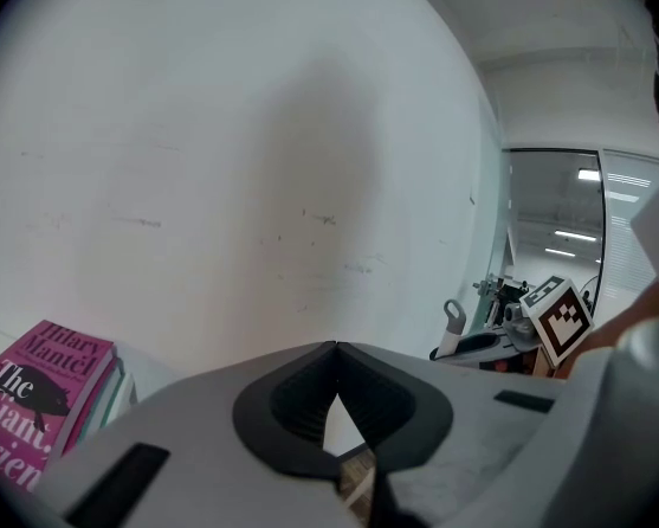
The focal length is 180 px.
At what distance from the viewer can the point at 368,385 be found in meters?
0.08

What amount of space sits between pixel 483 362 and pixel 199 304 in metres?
0.38

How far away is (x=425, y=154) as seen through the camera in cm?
44.1

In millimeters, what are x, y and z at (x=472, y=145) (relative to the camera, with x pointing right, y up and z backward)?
(731, 607, -649)

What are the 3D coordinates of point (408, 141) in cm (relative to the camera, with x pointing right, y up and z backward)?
(21.0, 32.8, -39.3)

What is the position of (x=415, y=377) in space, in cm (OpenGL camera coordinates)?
(3.7, -5.0, -6.6)

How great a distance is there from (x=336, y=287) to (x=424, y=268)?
35.1 cm

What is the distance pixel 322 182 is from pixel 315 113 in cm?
13.0

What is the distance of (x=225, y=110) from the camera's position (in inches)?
7.44

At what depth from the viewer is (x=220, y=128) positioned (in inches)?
7.67

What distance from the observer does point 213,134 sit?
0.19 metres

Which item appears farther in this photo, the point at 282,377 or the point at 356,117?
the point at 356,117

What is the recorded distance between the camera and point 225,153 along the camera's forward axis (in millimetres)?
209

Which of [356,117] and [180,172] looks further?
[356,117]

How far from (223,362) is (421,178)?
650 mm

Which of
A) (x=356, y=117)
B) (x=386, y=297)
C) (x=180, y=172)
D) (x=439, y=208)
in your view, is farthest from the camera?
(x=439, y=208)

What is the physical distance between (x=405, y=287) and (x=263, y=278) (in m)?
0.41

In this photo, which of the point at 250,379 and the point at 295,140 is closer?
the point at 250,379

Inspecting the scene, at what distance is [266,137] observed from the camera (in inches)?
9.14

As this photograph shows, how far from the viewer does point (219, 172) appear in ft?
0.70

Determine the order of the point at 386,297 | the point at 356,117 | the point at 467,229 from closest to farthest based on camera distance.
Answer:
the point at 356,117, the point at 386,297, the point at 467,229

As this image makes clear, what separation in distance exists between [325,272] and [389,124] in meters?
0.38

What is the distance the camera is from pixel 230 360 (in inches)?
11.05
